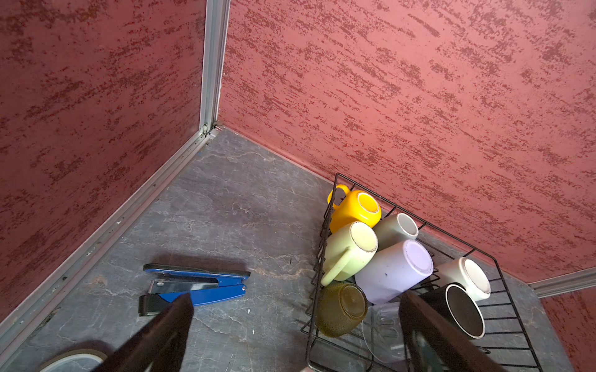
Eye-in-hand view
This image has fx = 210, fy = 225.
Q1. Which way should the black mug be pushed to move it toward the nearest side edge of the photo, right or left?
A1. Right.

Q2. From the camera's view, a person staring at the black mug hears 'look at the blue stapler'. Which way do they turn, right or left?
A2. Left.

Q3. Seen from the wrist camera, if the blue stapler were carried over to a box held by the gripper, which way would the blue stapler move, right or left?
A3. Right.

